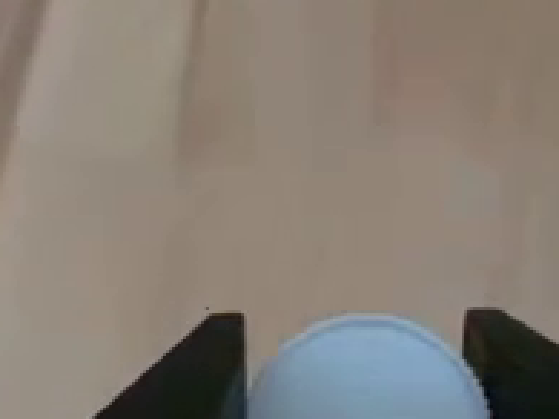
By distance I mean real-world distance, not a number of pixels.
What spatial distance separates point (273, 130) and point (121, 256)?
0.156 feet

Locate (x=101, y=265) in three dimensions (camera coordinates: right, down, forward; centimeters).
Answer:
(-4.1, 1.3, 21.4)

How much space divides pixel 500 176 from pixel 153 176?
0.081m

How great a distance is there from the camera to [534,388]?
0.084 m

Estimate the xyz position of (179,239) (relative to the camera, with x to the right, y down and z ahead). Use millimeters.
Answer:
(-23, 7, 214)

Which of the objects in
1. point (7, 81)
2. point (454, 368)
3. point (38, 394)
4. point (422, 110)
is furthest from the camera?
point (7, 81)

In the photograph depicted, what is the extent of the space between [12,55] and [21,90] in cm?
1.4

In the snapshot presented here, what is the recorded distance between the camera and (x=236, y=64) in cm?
23.9

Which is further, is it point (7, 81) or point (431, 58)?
point (7, 81)

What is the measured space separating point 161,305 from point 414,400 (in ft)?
0.393

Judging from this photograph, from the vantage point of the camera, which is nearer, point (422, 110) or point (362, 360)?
point (362, 360)

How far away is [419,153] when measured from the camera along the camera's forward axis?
0.215 metres

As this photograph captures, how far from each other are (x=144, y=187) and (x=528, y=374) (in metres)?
0.149

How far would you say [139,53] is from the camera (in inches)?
9.72

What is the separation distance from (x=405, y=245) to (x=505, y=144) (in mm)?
34

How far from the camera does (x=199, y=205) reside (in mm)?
218

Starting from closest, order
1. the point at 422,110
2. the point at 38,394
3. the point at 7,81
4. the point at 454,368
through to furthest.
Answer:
the point at 454,368
the point at 38,394
the point at 422,110
the point at 7,81

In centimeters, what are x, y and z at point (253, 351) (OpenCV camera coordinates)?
(-0.5, 3.0, 19.6)

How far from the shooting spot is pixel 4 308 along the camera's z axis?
0.212 meters

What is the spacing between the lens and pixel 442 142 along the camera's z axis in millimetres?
216

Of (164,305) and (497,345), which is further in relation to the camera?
(164,305)

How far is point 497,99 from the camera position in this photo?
0.721 ft

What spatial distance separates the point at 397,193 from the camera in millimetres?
211
